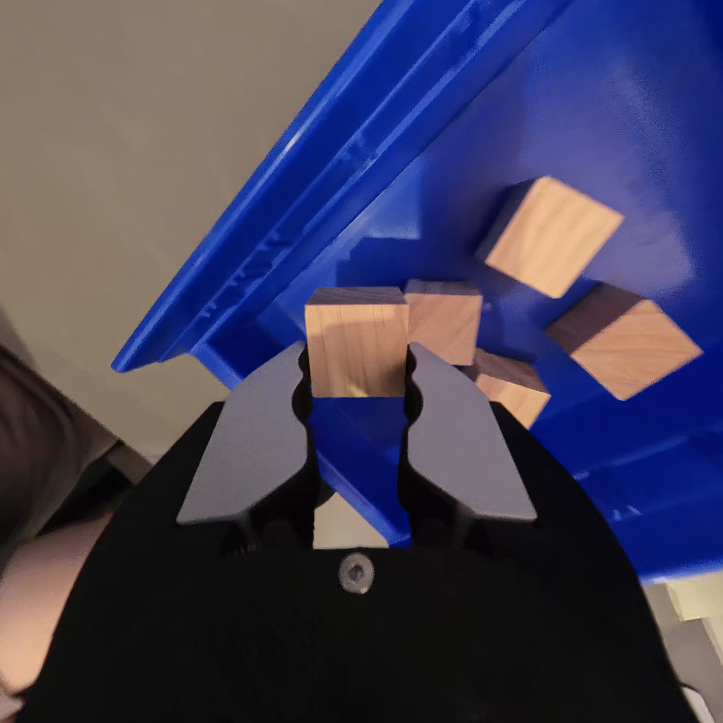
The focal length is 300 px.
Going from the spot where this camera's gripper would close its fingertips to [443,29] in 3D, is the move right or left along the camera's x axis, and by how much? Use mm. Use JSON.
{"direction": "right", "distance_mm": 24}

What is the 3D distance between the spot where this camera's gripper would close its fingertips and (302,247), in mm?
62

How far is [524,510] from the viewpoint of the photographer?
2.50 inches

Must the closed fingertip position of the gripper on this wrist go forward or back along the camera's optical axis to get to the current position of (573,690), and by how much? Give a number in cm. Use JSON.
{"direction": "back", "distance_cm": 10.7}

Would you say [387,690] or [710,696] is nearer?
[387,690]

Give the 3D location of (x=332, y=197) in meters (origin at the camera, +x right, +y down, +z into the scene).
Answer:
(-0.013, -0.072, 0.133)

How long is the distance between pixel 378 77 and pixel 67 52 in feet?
0.72

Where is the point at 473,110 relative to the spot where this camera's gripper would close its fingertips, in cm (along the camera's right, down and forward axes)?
(5.6, -11.8, 0.5)

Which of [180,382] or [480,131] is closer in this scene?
[480,131]

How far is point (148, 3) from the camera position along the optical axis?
6.21 inches

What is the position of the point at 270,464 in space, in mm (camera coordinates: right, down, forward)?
(-22, 25, 74)

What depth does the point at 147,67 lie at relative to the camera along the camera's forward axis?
0.559ft

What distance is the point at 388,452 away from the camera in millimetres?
257

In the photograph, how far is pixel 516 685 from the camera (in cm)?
3.9

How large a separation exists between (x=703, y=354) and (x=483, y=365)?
0.12 m

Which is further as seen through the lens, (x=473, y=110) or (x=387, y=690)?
(x=473, y=110)

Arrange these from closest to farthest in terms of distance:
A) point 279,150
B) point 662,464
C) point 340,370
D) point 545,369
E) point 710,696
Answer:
point 279,150 < point 340,370 < point 662,464 < point 545,369 < point 710,696

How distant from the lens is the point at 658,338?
142 millimetres

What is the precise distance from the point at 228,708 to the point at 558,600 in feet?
0.17

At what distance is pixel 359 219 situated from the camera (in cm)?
18.2

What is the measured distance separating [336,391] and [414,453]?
0.06 meters

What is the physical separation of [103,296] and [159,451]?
6.44 inches

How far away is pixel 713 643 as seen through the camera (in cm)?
32.4

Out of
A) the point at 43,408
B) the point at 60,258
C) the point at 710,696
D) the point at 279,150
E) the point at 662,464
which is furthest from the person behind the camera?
the point at 710,696

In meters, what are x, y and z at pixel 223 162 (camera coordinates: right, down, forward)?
(-0.084, -0.121, 0.184)

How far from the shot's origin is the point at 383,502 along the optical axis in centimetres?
22.9

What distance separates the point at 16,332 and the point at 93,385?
0.08m
